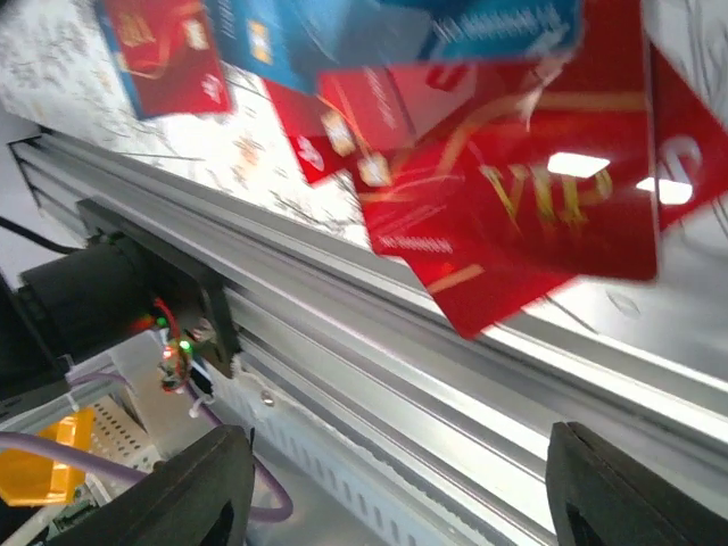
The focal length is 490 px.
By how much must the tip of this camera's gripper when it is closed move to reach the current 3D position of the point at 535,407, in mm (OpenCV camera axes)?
(39, 3, 37)

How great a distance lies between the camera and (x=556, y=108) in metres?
0.09

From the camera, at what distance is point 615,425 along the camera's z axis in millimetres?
114

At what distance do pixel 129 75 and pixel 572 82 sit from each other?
0.718ft

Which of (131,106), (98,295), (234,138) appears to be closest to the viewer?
(234,138)

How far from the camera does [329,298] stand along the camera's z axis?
0.19m

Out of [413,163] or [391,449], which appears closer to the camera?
[413,163]

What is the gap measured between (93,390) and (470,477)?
1.972 feet

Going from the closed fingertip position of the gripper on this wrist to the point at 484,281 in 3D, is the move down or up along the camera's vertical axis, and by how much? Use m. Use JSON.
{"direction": "up", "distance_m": 0.033}

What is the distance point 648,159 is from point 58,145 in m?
0.48

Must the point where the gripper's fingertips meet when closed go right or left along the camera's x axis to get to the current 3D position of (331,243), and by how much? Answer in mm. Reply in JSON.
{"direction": "left", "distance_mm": 19}

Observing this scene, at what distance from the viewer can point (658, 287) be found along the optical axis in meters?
0.09

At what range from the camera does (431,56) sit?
107mm

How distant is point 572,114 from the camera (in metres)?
0.09

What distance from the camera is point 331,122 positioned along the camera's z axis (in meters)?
0.14

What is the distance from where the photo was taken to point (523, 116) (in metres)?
0.10

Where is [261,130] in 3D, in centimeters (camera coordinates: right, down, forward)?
(-3.6, -5.0, 17.5)

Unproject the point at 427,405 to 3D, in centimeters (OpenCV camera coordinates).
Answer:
(2.2, 4.6, 16.9)

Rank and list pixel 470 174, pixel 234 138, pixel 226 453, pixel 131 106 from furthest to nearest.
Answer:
pixel 131 106, pixel 234 138, pixel 470 174, pixel 226 453

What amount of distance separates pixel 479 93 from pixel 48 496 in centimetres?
75.4

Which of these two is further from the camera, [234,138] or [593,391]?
[234,138]

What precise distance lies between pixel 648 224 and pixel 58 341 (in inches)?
11.58

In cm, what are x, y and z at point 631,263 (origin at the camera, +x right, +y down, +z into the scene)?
(5.4, -0.2, 9.4)

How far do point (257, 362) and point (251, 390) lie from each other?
2.5cm

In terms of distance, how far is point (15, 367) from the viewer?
10.00 inches

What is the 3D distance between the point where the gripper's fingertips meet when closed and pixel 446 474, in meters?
0.10

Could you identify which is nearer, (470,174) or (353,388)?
(470,174)
